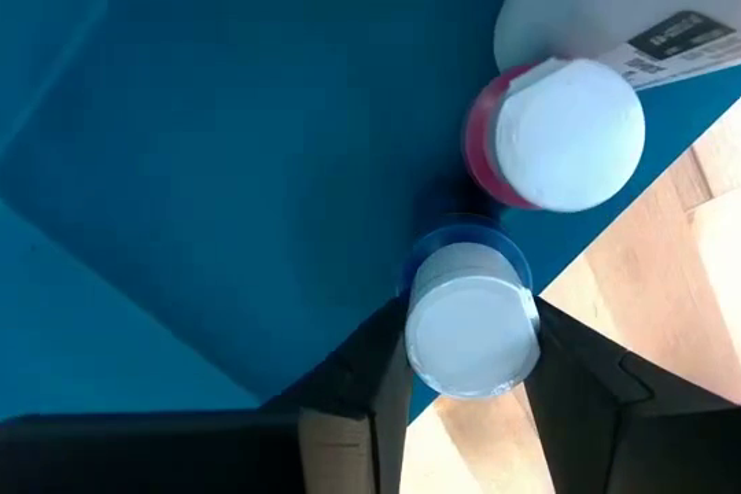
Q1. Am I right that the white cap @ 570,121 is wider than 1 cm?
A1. yes

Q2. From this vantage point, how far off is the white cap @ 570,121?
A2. 7.7 cm

